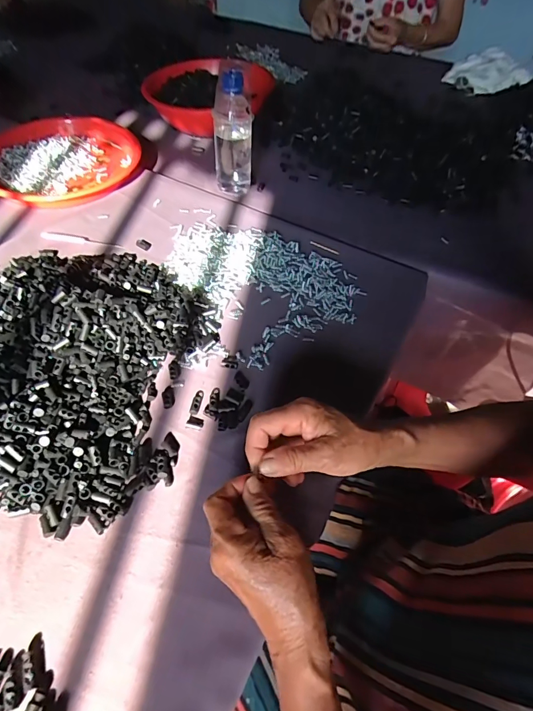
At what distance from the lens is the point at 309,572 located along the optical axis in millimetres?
272

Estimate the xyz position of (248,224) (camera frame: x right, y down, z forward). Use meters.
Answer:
(-0.027, -0.199, 0.615)

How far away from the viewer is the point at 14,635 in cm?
29.7

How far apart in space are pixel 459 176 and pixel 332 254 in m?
0.311

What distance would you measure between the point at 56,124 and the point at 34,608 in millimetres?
717

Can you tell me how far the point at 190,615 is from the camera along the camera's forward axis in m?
0.315

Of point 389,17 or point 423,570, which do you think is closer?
point 423,570

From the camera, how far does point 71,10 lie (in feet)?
3.699

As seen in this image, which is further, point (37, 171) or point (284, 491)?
point (37, 171)

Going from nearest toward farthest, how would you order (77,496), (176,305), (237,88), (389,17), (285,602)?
(285,602), (77,496), (176,305), (237,88), (389,17)

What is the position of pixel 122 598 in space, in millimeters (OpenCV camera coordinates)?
(-115, 194, 317)

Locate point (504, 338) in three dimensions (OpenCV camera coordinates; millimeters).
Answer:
(355, -26, 610)

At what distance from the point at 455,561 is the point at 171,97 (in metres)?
0.840

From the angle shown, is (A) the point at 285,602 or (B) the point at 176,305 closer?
(A) the point at 285,602

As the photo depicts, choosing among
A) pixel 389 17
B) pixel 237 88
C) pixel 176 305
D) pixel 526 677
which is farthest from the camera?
pixel 389 17

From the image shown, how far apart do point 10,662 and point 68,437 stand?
16.9cm

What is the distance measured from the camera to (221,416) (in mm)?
415

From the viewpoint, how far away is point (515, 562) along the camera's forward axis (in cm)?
25.9

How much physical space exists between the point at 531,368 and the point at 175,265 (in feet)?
1.819

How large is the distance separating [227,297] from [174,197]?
239 millimetres

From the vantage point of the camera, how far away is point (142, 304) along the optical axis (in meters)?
0.466

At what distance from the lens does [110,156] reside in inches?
27.49

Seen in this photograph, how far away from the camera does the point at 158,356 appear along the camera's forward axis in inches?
17.86
